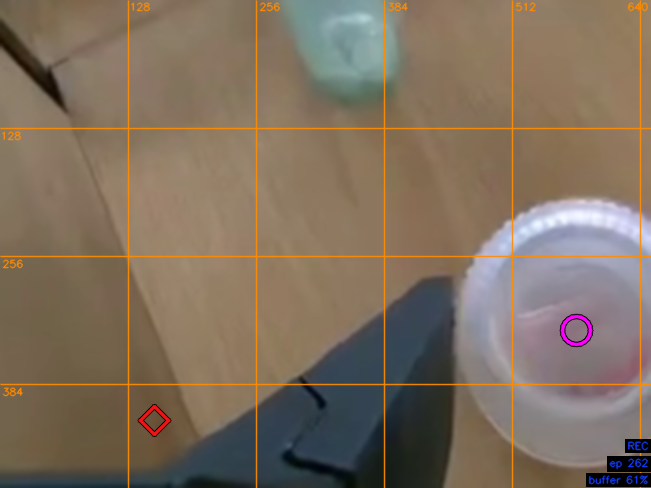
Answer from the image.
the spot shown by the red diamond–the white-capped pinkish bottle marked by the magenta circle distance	0.260 metres.
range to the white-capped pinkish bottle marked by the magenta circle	0.094 metres.
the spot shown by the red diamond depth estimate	0.331 metres.
